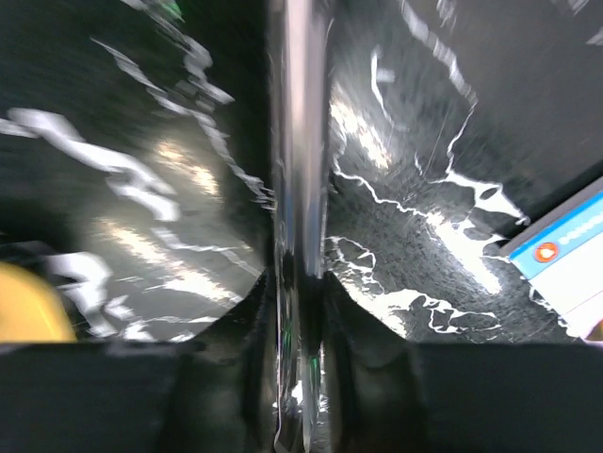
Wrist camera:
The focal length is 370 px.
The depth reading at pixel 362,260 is 0.155 m.
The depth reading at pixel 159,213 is 0.132 m.
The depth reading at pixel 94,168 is 0.119 m.
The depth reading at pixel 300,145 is 0.118 m.
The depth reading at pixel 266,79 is 0.108 m.
